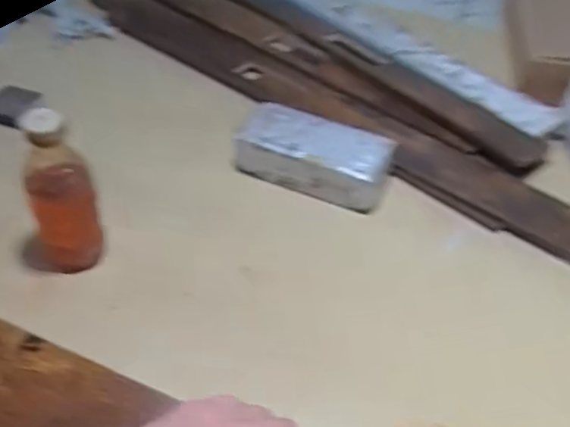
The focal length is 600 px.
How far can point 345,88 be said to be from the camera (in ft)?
3.100

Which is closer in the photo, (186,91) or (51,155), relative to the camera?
(51,155)

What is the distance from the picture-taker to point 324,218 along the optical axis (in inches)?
32.84

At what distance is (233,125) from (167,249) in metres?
0.213

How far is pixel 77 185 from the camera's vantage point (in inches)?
25.21

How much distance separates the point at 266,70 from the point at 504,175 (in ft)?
1.427

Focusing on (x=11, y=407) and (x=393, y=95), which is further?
(x=393, y=95)

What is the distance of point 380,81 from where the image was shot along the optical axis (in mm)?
964

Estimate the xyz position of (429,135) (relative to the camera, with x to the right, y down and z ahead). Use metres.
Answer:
(0.218, -0.118, 0.900)

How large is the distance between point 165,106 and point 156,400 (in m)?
0.707

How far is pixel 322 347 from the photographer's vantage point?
858 millimetres

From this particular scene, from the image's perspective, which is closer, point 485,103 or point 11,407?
point 11,407

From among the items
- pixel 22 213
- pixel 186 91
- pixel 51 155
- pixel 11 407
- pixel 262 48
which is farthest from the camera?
pixel 262 48

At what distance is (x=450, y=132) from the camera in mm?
898

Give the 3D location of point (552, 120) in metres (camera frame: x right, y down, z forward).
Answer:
(0.404, -0.140, 0.902)

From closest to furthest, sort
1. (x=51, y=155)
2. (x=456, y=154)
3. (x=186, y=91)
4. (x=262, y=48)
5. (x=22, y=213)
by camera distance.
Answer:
1. (x=51, y=155)
2. (x=22, y=213)
3. (x=456, y=154)
4. (x=186, y=91)
5. (x=262, y=48)

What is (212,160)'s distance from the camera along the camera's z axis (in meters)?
0.914

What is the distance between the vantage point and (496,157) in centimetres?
87.6

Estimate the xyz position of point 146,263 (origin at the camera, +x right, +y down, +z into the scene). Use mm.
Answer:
(-195, 71, 840)

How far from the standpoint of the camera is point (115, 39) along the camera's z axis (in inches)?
44.49

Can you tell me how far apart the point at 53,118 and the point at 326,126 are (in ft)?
1.174

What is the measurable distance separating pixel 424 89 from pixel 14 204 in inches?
24.15

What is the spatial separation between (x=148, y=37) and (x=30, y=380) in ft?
2.772
